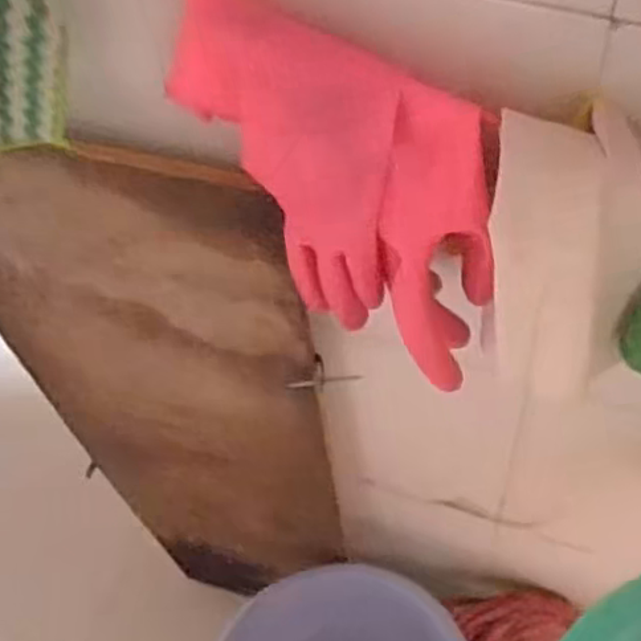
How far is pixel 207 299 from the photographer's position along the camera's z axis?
0.649 meters

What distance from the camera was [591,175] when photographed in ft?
1.182

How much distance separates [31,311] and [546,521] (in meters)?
0.569

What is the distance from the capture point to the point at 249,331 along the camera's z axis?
658 millimetres

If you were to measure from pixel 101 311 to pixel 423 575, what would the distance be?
0.573m

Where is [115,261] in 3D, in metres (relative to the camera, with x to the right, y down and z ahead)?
(-0.157, -0.044, 0.648)

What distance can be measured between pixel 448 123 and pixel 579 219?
0.077 m

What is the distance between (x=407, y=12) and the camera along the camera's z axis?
38.7cm

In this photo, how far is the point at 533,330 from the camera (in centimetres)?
40.3

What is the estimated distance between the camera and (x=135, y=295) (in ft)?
2.207

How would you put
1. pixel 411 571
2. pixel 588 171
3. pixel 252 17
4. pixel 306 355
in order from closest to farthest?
pixel 588 171
pixel 252 17
pixel 306 355
pixel 411 571

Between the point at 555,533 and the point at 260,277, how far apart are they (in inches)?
19.08

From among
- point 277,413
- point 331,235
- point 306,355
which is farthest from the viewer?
point 277,413

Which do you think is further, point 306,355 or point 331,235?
point 306,355

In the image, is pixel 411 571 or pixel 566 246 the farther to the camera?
pixel 411 571

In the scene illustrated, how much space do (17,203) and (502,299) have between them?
39.1 centimetres

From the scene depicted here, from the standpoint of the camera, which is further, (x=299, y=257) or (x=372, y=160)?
(x=299, y=257)

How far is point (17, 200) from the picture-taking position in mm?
622

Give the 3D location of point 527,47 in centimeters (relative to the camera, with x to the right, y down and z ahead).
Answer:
(9.7, -12.6, 38.0)

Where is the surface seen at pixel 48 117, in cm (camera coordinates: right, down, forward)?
(-15.7, -11.7, 50.2)

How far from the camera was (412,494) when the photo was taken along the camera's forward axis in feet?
3.134

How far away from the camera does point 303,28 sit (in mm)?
391

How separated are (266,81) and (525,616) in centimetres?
85.2
